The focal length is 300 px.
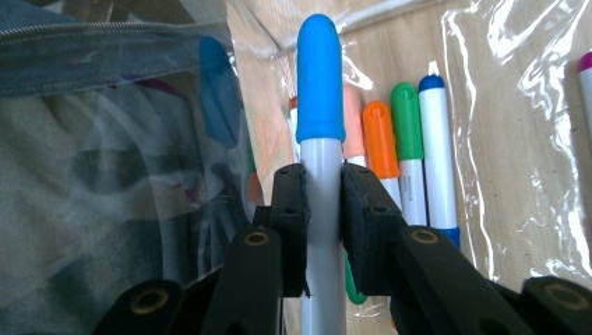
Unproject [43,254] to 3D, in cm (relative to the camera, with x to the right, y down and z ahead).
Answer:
(-16.4, 5.7, 19.7)

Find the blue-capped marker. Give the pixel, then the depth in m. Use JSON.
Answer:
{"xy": [321, 90], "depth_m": 0.115}

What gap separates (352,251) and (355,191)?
0.059ft

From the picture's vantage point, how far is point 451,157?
0.176 meters

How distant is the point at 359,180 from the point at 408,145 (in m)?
0.096

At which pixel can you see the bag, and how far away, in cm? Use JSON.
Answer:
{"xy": [501, 84], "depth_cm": 17.6}

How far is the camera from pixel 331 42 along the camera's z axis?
0.406ft

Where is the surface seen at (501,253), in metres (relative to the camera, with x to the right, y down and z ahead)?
(0.121, 0.050, 0.176)

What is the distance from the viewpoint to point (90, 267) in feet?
0.677

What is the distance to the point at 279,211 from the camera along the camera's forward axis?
0.079 meters

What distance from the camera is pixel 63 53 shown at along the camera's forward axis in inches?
8.68

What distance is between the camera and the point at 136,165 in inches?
9.02

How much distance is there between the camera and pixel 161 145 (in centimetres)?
24.2

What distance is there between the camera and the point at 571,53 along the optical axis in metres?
0.166

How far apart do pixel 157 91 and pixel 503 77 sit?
0.854 feet

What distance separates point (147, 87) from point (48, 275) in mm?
158

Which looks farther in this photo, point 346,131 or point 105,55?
point 105,55

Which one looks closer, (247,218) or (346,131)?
(346,131)

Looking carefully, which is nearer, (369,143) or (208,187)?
(369,143)
